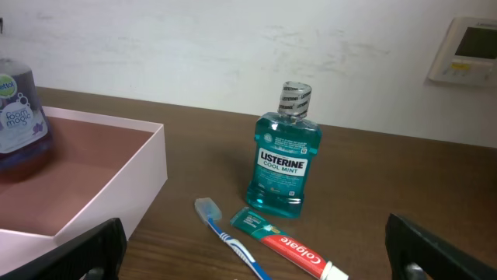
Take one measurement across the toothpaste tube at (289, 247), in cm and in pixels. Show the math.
Physical size ~ 2.1 cm
Endpoints: (284, 257), (294, 240)
Size in the image = sqrt((294 - 284)**2 + (257 - 240)**2) = 20 px
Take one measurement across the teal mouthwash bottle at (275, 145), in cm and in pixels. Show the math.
Physical size ~ 7.2 cm
Endpoints: (254, 140), (314, 155)
Size in the image = sqrt((314 - 254)**2 + (155 - 140)**2) = 62 px
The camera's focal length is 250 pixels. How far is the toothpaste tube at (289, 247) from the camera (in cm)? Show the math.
Depth = focal length * physical size / size in the image = 250 * 2.1 / 20 = 26.2 cm
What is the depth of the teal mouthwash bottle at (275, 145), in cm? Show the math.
Depth = focal length * physical size / size in the image = 250 * 7.2 / 62 = 29.0 cm
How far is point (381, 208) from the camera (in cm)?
37.4
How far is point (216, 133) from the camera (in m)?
0.531
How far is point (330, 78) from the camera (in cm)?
57.3
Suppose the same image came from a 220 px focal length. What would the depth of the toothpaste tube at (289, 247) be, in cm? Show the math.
Depth = focal length * physical size / size in the image = 220 * 2.1 / 20 = 23.1 cm
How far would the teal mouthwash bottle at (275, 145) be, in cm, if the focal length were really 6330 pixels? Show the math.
Depth = focal length * physical size / size in the image = 6330 * 7.2 / 62 = 735.1 cm
